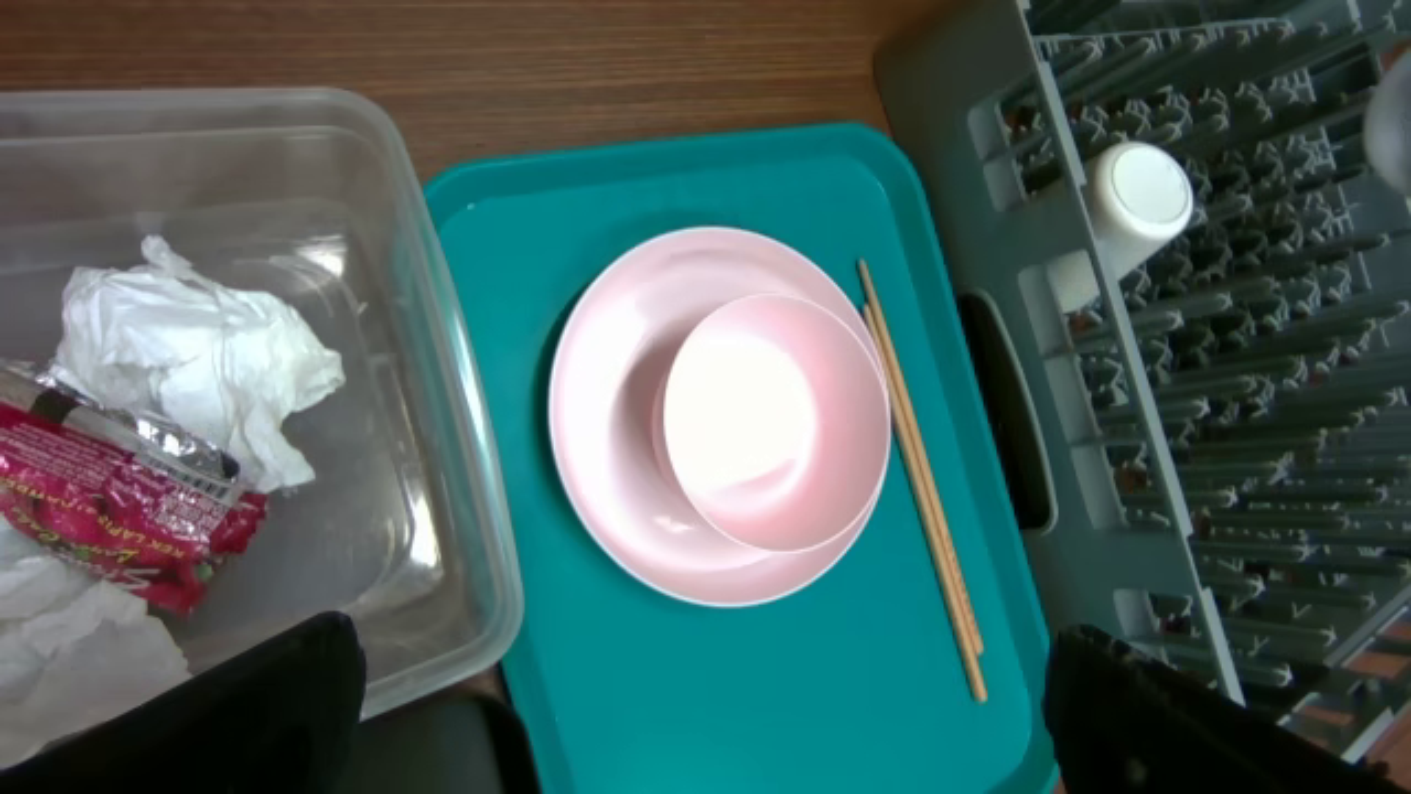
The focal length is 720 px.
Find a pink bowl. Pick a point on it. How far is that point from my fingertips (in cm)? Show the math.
Where the fingertips would meet: at (700, 652), depth ≈ 9.5 cm
Pink bowl: at (777, 411), depth ≈ 37.8 cm
Forward = object depth − fingertip depth = 37.8 − 9.5 = 28.3 cm
Right of the fingertips ≈ 3.7 cm
Down from the fingertips ≈ -2.7 cm
Total distance = √(forward² + right² + down²) = √(28.3² + 3.7² + (-2.7)²) = 28.7 cm
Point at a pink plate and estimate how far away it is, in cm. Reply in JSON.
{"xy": [697, 267], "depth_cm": 36.3}
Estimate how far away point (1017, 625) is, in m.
0.43
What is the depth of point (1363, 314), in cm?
57.9
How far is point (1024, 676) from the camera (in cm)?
43.4
